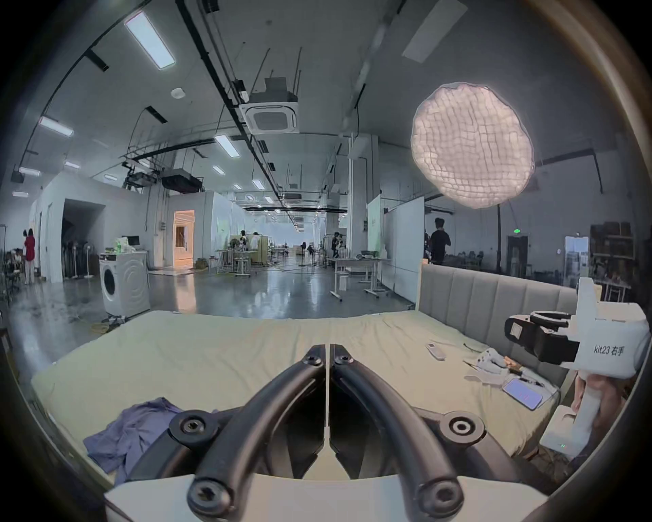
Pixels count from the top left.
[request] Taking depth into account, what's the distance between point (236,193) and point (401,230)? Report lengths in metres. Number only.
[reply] 6.53
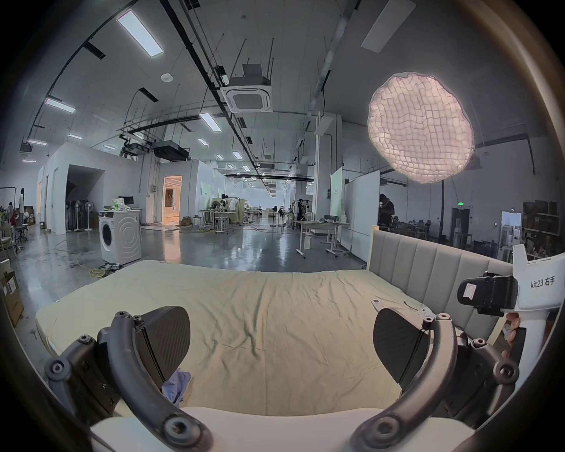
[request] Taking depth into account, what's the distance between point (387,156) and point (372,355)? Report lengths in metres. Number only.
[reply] 1.40
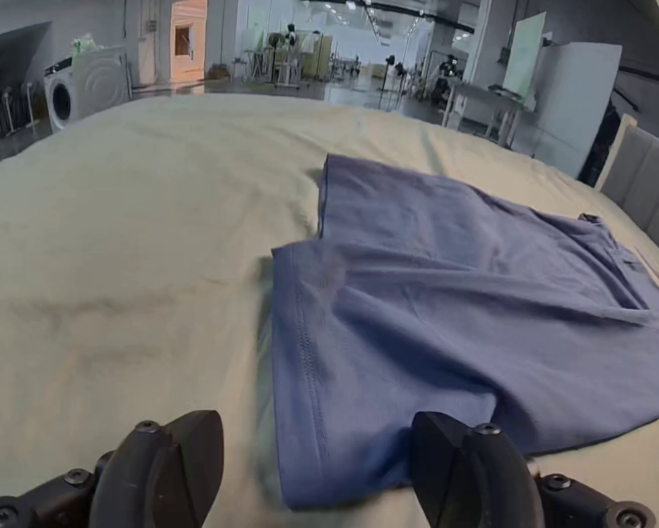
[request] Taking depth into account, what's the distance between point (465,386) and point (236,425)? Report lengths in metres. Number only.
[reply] 0.12
